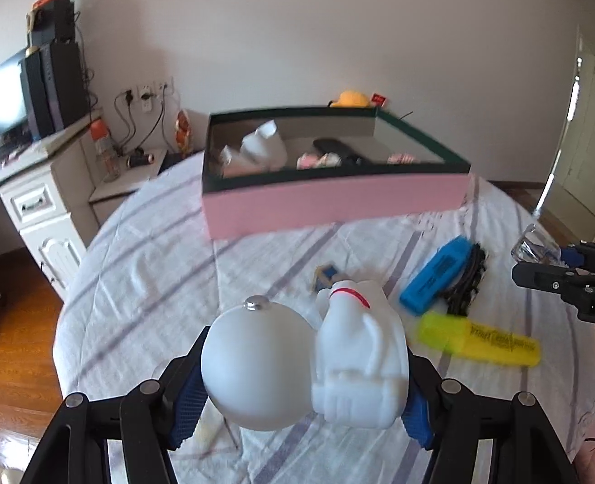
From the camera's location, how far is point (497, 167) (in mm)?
1885

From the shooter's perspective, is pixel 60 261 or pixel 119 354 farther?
pixel 60 261

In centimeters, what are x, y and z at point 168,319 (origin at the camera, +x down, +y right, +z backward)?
(5.2, -8.8, -17.2)

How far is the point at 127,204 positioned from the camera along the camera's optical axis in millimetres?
287

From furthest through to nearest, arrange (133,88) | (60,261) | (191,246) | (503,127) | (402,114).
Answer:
(503,127) → (402,114) → (133,88) → (60,261) → (191,246)

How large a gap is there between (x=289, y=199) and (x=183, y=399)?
188 millimetres

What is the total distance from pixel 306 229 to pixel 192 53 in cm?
121.0

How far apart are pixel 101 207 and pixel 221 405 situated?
45.08 inches

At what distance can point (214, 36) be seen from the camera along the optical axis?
96.3 centimetres

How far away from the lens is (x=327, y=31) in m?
1.065

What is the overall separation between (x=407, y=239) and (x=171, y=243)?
0.706 ft

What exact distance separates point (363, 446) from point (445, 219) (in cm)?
24.5

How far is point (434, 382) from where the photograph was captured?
73 millimetres

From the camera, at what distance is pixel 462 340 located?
149 mm

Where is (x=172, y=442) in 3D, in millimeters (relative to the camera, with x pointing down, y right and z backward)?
(55, -35, -57)

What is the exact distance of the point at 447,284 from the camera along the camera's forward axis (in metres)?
0.194

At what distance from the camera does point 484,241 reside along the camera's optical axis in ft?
0.807

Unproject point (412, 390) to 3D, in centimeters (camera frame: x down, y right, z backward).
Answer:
(4.7, 3.7, -7.4)

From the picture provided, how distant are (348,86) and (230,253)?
1.368 metres

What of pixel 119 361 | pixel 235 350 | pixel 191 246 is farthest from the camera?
pixel 191 246

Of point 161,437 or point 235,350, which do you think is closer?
point 161,437

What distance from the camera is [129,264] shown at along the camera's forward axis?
209 millimetres

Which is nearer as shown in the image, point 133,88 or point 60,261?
point 60,261
